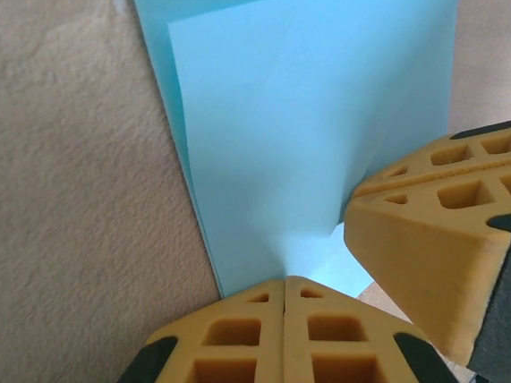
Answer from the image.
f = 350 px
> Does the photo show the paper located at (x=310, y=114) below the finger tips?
Nope
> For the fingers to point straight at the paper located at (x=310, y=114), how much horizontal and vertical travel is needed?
Right: 0.006 metres, up: 0.047 metres
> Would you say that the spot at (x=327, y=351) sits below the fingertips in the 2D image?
Yep
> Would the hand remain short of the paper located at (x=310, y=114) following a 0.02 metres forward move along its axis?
Nope
